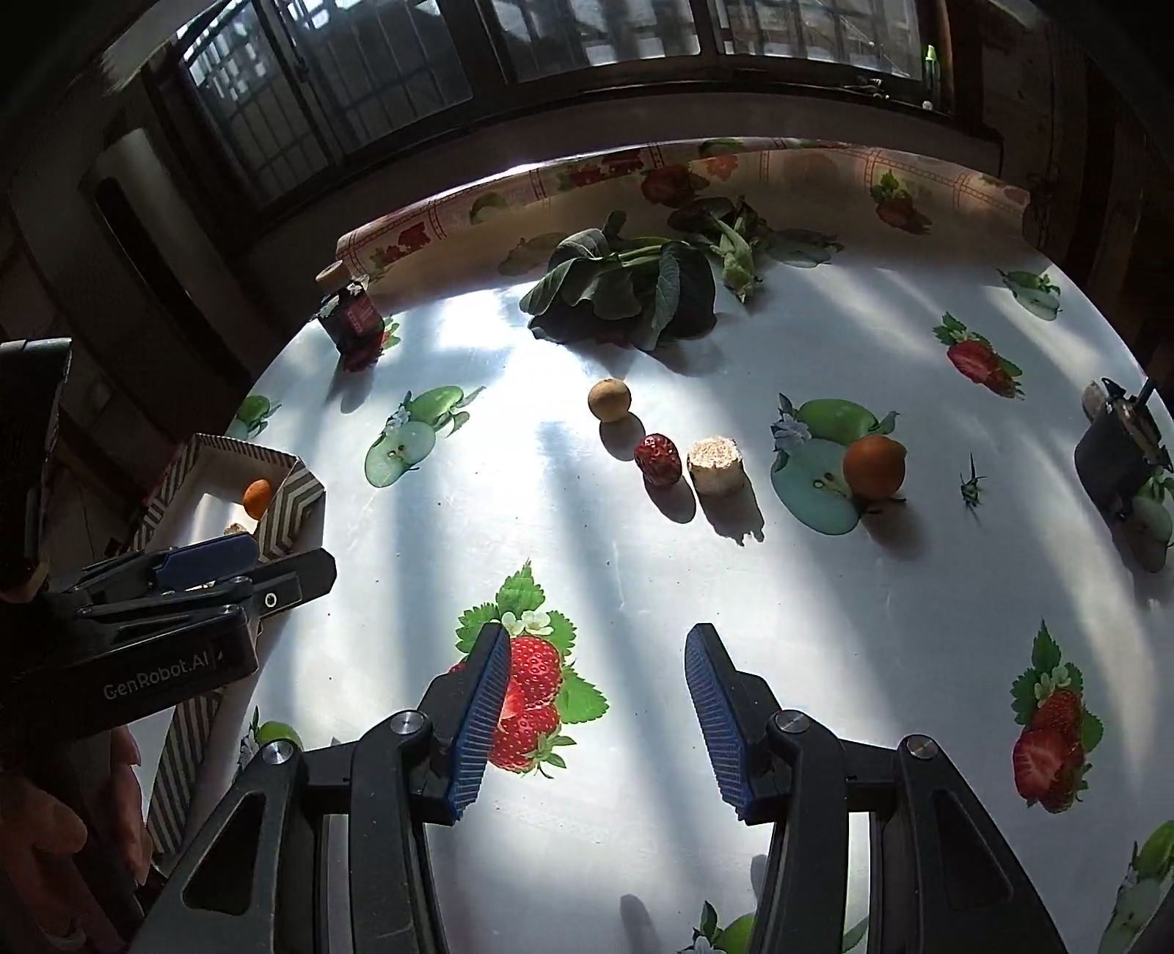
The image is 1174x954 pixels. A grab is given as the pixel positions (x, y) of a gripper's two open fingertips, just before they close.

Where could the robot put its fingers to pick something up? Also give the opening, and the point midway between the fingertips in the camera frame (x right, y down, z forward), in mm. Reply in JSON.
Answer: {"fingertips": [[576, 433], [646, 391]], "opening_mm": 48, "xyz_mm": [12, -62, 251]}

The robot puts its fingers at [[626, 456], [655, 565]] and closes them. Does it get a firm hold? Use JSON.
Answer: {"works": false, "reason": "slips"}

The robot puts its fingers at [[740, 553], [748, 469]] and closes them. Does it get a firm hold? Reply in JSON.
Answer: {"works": false, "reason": "finger_hits_object"}

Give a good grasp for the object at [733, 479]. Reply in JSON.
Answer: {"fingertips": [[685, 511], [693, 436]]}

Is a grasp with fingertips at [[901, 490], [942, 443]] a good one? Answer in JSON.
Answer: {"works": false, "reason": "finger_hits_object"}

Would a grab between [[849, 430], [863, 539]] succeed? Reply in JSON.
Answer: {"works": true}

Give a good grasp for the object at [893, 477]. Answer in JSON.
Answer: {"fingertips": [[821, 456], [914, 506]]}

